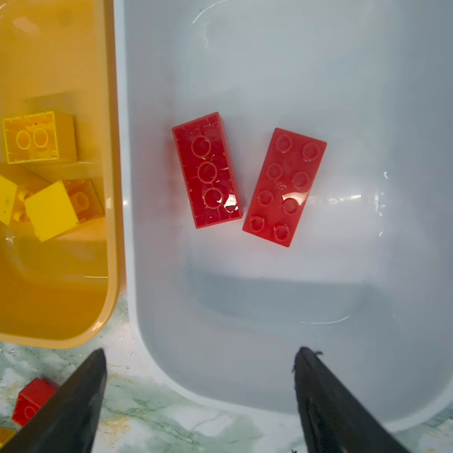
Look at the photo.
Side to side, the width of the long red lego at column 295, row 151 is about 3.1cm.
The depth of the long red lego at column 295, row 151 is 15.4cm.
